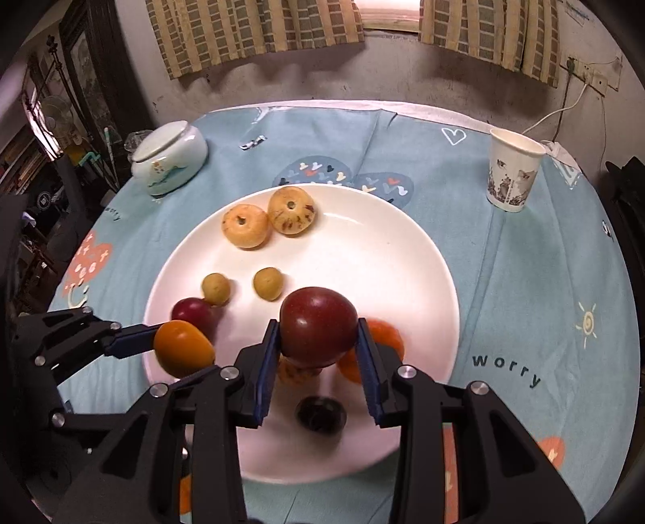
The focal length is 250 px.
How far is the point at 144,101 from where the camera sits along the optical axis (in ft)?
3.155

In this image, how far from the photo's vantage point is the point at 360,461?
4.22 inches

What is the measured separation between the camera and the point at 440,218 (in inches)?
9.08

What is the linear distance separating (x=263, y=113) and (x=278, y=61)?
563 millimetres

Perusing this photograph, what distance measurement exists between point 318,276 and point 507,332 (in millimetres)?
173

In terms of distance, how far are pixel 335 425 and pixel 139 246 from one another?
31.7cm

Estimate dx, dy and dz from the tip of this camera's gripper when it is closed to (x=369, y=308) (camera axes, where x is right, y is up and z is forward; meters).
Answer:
(0.037, 0.002, 0.058)

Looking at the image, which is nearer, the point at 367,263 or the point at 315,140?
the point at 367,263

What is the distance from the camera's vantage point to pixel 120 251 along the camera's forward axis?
0.277 m

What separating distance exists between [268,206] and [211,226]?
64 millimetres

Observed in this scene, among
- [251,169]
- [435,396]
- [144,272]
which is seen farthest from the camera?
[251,169]

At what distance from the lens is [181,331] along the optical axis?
0.414 feet

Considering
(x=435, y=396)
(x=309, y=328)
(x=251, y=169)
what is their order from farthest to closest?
(x=251, y=169) > (x=309, y=328) > (x=435, y=396)

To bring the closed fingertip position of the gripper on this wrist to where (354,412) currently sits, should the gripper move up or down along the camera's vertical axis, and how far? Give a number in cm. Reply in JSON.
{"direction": "down", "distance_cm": 6.4}

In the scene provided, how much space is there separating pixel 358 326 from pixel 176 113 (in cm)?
149.9

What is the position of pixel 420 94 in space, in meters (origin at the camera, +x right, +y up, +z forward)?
(0.363, 0.604, 0.682)

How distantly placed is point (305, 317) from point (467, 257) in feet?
0.581

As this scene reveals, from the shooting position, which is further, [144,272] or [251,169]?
[251,169]

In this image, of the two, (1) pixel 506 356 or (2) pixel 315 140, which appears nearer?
(1) pixel 506 356

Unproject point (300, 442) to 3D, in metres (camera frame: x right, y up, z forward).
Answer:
(-0.012, -0.120, 0.134)

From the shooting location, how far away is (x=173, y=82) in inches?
33.78

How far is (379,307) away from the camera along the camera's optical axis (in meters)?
0.186

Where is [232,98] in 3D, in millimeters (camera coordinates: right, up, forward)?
(-397, 755, 906)

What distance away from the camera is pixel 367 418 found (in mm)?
138

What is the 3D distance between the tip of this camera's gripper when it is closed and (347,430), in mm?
75

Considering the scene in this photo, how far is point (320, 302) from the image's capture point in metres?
0.106

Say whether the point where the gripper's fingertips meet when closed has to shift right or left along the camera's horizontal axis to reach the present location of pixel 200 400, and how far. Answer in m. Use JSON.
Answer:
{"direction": "left", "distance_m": 0.038}
